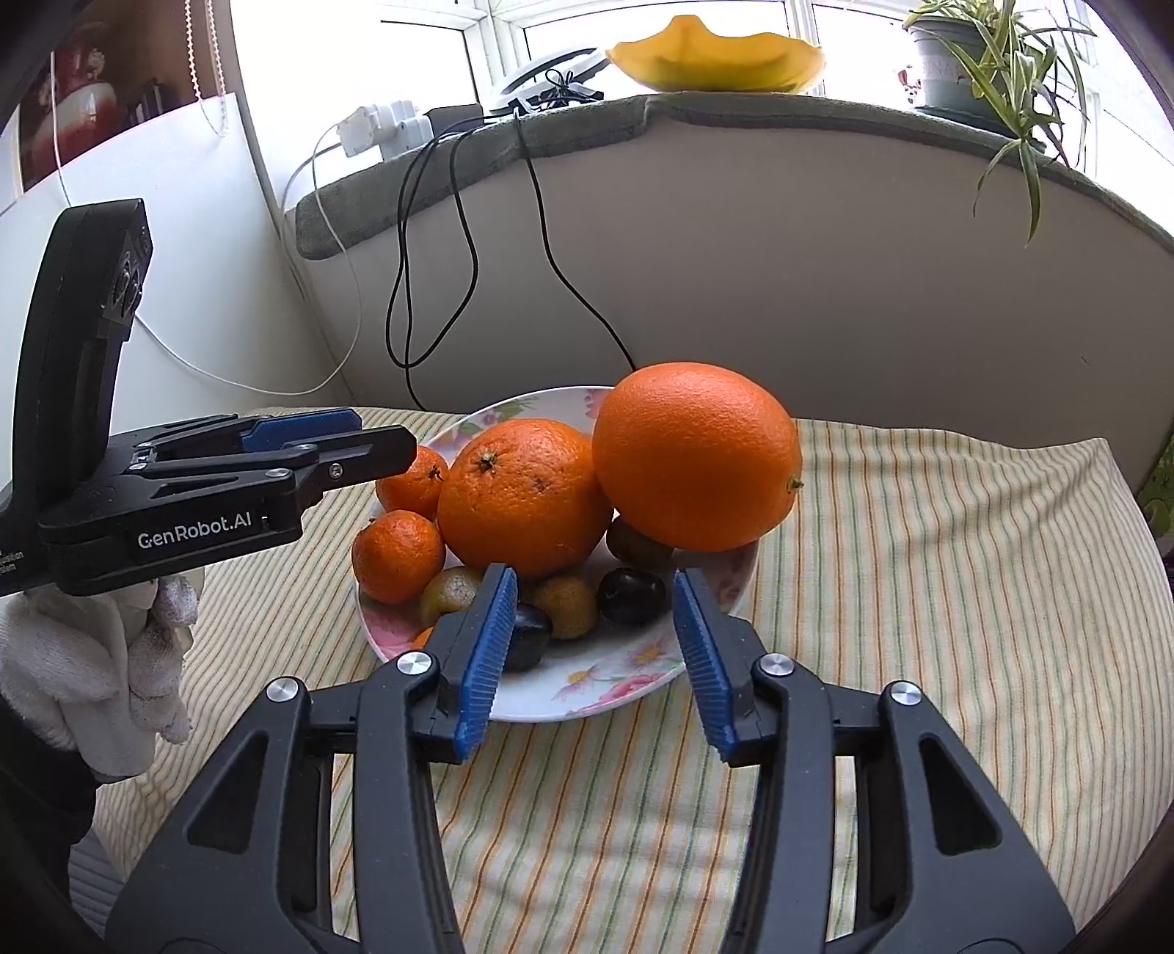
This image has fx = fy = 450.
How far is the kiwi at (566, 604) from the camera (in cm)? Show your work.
Actual span ≈ 2.5 cm
Edges: (549, 579), (586, 633)
Span in the image = √((586 - 549)² + (633 - 579)²) = 65 px
Depth = focal length × actual span / span in the image = 450 × 2.5 / 65 = 17.3 cm
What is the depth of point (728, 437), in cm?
12.8
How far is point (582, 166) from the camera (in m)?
0.30
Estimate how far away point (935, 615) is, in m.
0.14
